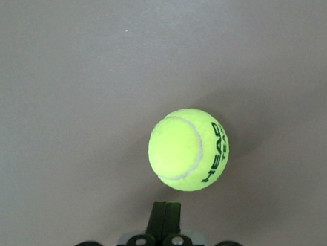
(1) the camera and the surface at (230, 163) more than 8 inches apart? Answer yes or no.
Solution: Yes
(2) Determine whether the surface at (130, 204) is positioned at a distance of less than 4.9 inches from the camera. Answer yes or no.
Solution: No
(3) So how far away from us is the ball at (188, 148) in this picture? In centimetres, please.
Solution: 21.5 centimetres
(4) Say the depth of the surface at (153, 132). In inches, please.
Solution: 9.3 inches
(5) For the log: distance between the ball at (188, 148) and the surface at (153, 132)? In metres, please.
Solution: 0.035 metres
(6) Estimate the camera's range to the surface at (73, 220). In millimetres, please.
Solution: 288 millimetres
